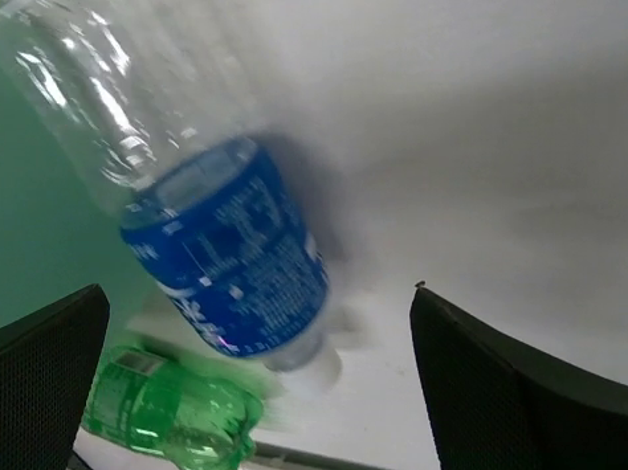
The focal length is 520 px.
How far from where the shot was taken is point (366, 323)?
259 millimetres

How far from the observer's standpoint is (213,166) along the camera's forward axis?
0.191 metres

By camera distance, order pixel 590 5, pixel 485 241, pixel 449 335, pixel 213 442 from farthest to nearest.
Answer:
pixel 213 442
pixel 485 241
pixel 590 5
pixel 449 335

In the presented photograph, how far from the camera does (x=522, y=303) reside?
217 mm

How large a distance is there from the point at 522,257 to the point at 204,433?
0.208 meters

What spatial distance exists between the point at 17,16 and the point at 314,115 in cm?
13.4

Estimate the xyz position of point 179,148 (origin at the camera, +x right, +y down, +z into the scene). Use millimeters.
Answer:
(-61, -39, 231)

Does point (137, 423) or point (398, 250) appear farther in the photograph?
point (137, 423)

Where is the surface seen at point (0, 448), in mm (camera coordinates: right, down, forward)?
(-57, 39, 90)

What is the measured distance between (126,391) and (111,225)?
5.04 inches

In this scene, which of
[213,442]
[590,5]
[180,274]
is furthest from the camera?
[213,442]

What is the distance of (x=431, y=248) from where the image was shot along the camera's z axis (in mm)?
216

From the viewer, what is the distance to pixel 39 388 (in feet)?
0.344

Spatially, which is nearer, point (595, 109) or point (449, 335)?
point (449, 335)

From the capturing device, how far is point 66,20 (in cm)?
20.9

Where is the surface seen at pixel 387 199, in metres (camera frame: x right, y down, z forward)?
(0.029, -0.014, 0.209)

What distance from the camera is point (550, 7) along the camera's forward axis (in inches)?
5.89

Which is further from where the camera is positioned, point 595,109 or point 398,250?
point 398,250

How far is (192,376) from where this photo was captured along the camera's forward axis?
0.329 meters

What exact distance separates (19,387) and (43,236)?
0.122 meters

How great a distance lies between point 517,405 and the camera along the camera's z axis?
0.085m

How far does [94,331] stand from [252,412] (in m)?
0.207

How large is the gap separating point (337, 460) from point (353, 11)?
297mm
